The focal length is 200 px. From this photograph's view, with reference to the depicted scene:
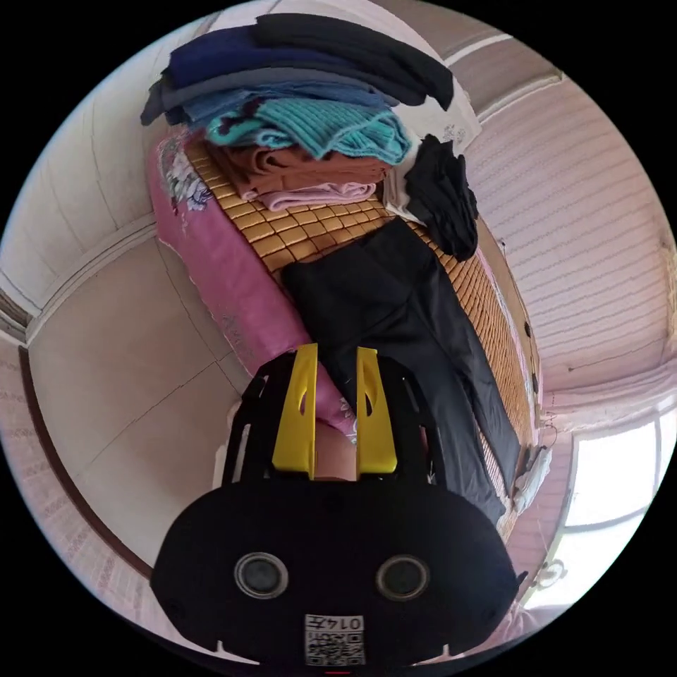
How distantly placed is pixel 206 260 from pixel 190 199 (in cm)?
11.0

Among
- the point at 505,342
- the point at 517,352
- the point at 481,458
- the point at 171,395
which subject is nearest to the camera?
the point at 481,458

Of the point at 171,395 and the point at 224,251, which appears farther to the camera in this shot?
the point at 171,395

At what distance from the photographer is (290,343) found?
0.768 ft

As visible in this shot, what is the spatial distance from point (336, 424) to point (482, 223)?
5.951 feet

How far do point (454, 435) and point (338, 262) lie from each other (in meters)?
0.38

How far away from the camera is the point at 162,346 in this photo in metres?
0.52

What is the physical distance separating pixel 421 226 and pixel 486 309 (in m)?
0.40

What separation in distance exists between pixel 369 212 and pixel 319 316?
11.10 inches

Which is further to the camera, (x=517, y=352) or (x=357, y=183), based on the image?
(x=517, y=352)

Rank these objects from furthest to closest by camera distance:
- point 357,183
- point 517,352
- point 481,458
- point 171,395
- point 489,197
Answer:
point 489,197 > point 517,352 > point 171,395 > point 481,458 > point 357,183

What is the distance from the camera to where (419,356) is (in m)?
0.31

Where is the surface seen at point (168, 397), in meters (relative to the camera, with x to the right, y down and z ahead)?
(-0.573, 0.173, 0.501)

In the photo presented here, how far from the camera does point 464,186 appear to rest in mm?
340

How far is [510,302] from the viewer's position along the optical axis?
979mm

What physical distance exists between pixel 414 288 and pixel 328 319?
0.637ft

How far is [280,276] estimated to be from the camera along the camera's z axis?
22.6cm

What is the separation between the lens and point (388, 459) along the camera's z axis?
6.2 centimetres

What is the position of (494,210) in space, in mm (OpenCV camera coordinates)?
(1359, -1185, 1170)

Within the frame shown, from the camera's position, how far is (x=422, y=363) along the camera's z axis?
0.31m

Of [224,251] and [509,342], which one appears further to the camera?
[509,342]

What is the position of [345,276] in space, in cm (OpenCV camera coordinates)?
(0.7, -9.4, 26.0)

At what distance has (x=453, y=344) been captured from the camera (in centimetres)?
37.5
